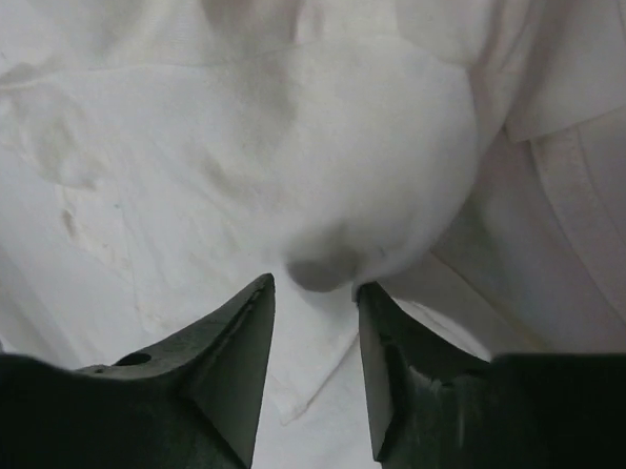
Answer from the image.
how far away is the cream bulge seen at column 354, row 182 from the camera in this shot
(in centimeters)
approximately 11.8 cm
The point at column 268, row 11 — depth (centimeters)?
approximately 11.3 cm
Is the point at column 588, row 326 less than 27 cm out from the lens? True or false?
true
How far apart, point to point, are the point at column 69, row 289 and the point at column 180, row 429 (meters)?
approximately 0.304 m
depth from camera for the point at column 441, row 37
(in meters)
approximately 0.086 m
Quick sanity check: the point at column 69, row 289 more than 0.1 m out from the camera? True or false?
true
